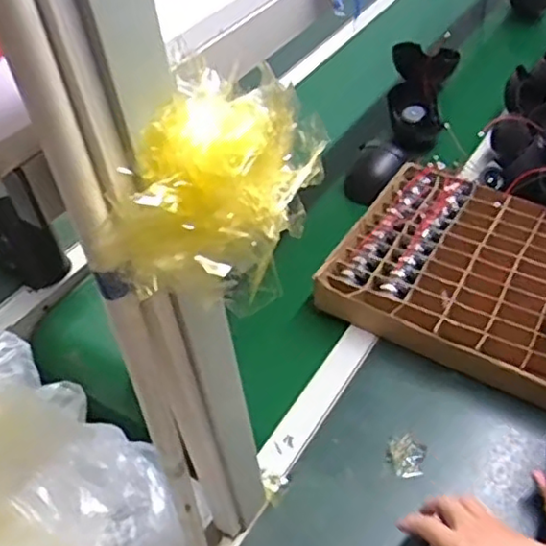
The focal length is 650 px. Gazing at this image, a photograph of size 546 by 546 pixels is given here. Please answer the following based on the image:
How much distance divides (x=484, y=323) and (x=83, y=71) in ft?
2.050

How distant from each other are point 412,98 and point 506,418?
615mm

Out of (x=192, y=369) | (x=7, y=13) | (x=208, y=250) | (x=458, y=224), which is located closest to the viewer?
(x=7, y=13)

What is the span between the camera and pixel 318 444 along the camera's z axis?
0.760 meters

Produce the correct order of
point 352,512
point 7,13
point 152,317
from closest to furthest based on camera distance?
1. point 7,13
2. point 152,317
3. point 352,512

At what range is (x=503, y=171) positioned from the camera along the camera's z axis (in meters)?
1.030

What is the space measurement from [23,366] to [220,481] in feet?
1.007

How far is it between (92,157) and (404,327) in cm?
54.5

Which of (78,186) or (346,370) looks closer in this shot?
(78,186)

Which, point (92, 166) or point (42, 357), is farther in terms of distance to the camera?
point (42, 357)

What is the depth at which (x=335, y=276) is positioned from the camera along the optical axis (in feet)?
2.879

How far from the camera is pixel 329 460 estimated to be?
29.31 inches

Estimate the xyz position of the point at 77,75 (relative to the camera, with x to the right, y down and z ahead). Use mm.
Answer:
(-91, -93, 311)

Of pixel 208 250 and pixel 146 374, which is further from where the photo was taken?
pixel 146 374

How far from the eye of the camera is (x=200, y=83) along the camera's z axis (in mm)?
364

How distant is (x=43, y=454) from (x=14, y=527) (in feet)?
0.298

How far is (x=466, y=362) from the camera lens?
77.9 cm

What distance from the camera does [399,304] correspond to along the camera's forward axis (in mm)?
827

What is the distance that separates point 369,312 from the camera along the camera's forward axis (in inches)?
32.79

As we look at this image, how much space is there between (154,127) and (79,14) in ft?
0.219

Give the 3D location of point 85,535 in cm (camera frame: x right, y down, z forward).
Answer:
(-17.7, 25.1, 65.0)

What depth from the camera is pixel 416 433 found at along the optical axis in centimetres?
75.7

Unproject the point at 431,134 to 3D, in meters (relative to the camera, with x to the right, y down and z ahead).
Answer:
(0.280, -0.244, 1.121)
